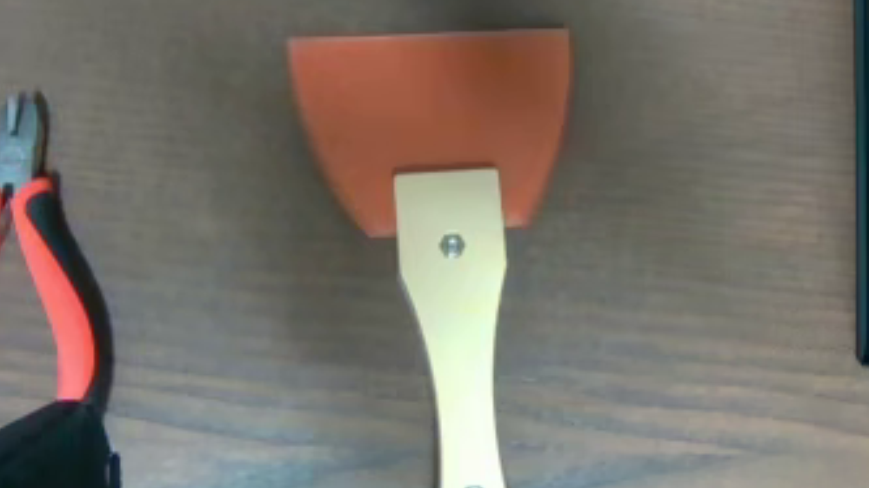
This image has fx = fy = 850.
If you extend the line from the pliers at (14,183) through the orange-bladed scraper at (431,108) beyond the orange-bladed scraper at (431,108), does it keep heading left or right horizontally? right
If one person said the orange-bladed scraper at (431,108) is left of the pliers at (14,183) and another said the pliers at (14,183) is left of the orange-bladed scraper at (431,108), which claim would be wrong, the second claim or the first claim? the first claim
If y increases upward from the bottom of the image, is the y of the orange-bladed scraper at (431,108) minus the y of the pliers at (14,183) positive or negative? positive
